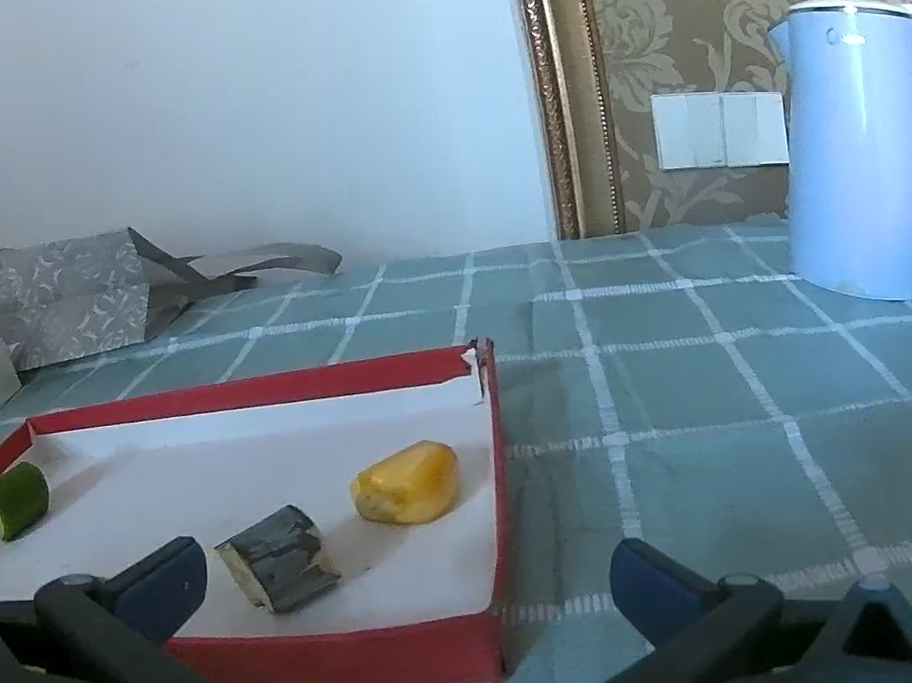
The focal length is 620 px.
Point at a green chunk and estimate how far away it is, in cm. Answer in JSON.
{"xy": [16, 497], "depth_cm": 29.6}
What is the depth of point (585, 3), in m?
0.559
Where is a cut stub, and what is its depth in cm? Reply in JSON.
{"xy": [277, 560], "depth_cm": 21.4}
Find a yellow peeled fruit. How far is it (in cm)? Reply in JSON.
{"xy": [410, 486], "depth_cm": 24.9}
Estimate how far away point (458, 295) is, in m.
0.524
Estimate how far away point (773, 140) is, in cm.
59.6
